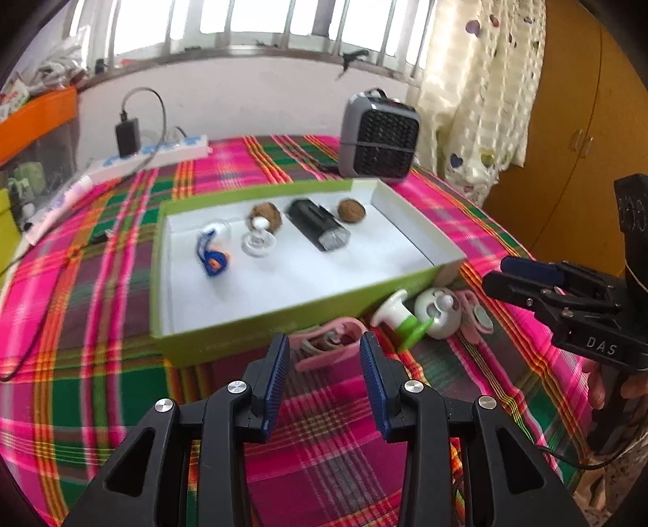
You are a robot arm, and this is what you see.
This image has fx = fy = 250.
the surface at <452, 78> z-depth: 49.3 cm.
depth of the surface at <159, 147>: 32.3 cm.
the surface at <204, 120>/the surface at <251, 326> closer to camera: The surface at <251, 326>.
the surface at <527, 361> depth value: 16.5 cm.
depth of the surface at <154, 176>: 29.7 cm.
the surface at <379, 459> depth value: 10.9 cm.
